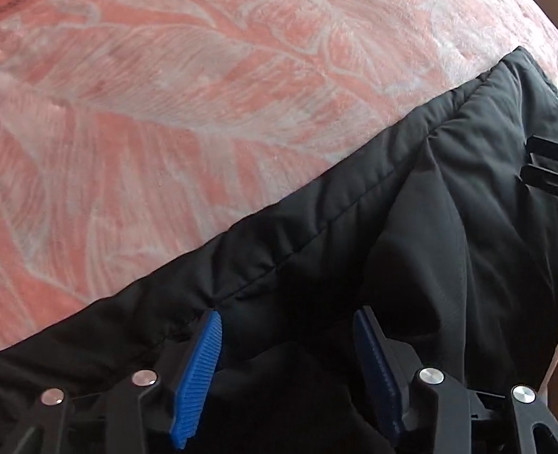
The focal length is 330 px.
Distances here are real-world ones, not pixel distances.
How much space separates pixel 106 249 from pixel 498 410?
0.550 feet

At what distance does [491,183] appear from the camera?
0.627 ft

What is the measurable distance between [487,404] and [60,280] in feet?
0.585

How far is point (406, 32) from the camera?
24.9cm

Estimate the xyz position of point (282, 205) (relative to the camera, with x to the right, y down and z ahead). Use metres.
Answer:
(0.002, -0.011, 0.160)

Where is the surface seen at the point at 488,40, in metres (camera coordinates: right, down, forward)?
(0.262, -0.237, 0.300)

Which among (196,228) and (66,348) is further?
(196,228)

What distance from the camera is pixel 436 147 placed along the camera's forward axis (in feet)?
0.612

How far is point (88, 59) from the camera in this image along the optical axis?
0.161m

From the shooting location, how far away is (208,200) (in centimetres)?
16.3

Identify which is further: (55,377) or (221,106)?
(221,106)

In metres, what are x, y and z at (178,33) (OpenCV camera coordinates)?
(-0.066, -0.126, 0.180)

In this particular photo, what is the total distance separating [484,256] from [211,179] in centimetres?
17.2

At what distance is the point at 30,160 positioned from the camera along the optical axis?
0.459 feet

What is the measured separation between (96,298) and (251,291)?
0.248ft

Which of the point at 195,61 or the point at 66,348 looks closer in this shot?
the point at 66,348

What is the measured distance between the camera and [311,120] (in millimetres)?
190

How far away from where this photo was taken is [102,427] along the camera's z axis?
60 mm

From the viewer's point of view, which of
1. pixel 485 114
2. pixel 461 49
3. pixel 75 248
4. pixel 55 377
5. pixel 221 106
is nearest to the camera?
pixel 55 377

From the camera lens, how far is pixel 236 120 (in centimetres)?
17.7

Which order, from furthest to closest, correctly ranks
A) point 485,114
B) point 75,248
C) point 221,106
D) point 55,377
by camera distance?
point 485,114 > point 221,106 > point 75,248 > point 55,377

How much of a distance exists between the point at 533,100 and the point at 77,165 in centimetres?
41.7

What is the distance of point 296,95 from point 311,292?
0.120m
